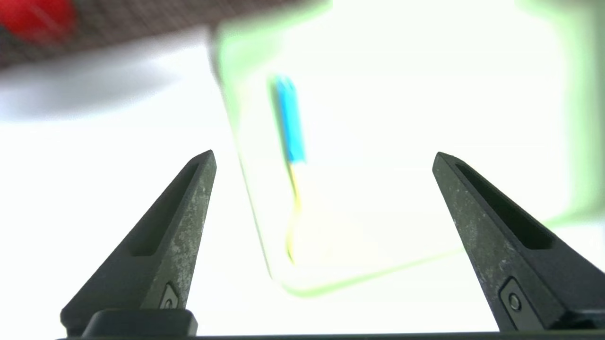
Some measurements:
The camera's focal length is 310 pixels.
what depth is the spoon at x=290, y=127 at
No need to be exact.
Answer: 11 in
is point x=23, y=306 further away than 20 in from cam
Return a boolean.
Answer: False
how far away is point x=567, y=45 from the camera in this shot
No need to be exact.
Answer: 12 in
Find the distance between point x=338, y=275 and the camera. No need to be exact.
Answer: 12 in
What is the depth value of point x=308, y=76? No need to be exact.
Answer: 11 in
I'm wondering how far the spoon at x=290, y=127 is from point x=585, y=273. No need to be exact.
Answer: 9 in
How far does point x=287, y=208 lie from the point of view of this shot? No need to be exact.
Answer: 12 in
